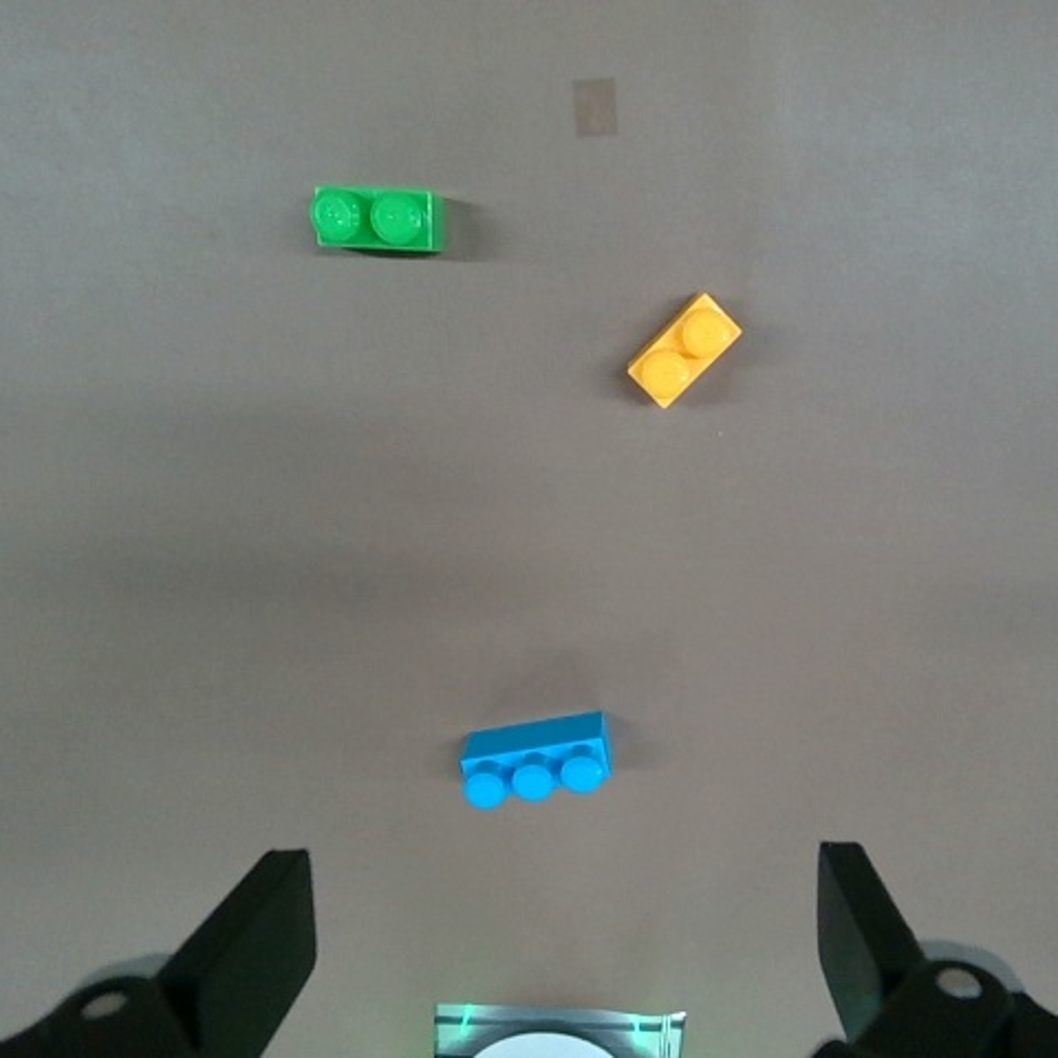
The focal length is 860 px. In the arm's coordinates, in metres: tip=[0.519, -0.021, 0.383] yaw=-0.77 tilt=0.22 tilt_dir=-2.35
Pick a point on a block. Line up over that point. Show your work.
Block: pixel (702, 329)
Where the gripper would land: (607, 450)
Error right in the picture ≈ 0.056 m
Error up in the picture ≈ 0.076 m
Picture right, in the arm's axes = (cos(yaw), sin(yaw)) = (cos(-0.77), sin(-0.77)) = (0.718, -0.696)
Picture up, in the arm's axes = (-sin(yaw), cos(yaw)) = (0.696, 0.718)
Move = error right × picture right + error up × picture up = 0.056 × (0.718, -0.696) + 0.076 × (0.696, 0.718) = (0.093, 0.016) m
Goal = tip + move = (0.519, -0.021) + (0.093, 0.016) = (0.612, -0.005) m
Distance to move = √(0.093² + 0.016²) = 0.094 m
Lined up before the move (within 0.02 m)? 0.094 ≥ 0.02, so no
